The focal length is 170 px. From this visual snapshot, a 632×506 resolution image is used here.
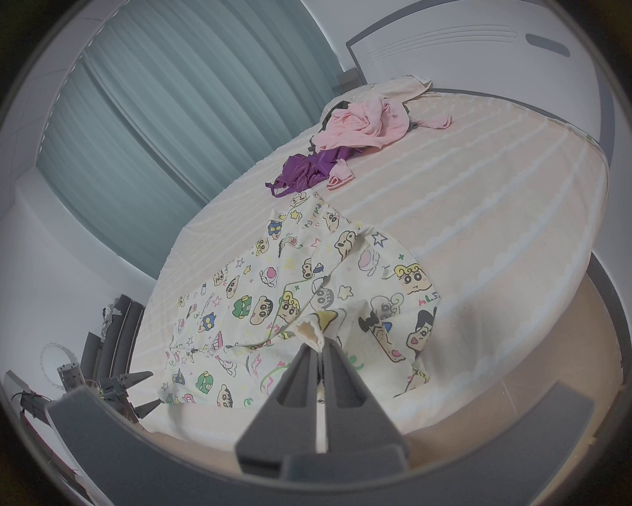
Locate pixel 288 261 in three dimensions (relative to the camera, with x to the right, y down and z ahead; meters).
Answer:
(-0.047, 0.015, 0.294)

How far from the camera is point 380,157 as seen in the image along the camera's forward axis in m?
0.39

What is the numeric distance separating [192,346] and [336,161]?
1.983 ft

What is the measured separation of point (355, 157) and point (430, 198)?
11.08 inches

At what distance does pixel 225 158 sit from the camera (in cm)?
128.2

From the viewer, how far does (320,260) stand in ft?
0.90

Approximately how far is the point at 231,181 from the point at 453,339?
177.2 centimetres

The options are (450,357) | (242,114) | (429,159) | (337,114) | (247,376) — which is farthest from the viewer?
(242,114)

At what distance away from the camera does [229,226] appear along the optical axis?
0.62 meters

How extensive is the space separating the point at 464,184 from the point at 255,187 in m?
0.77

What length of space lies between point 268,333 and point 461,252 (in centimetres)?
28.8

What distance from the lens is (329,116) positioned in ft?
1.93

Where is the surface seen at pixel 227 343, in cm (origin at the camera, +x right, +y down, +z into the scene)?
(-15.7, 16.0, 26.0)

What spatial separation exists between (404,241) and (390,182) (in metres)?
0.15

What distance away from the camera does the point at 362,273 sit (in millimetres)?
230

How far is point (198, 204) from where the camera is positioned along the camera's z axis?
4.813 ft

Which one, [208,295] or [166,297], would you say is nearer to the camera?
[208,295]

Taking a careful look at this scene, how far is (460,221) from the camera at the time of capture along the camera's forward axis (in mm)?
196

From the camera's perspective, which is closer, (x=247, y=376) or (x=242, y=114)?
(x=247, y=376)

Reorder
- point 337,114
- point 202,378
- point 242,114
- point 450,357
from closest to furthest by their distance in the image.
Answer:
1. point 450,357
2. point 202,378
3. point 337,114
4. point 242,114

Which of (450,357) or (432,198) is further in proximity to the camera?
(432,198)

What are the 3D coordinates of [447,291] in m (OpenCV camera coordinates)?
(0.150, 0.043, 0.162)

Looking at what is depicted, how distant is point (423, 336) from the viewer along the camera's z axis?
5.74 inches
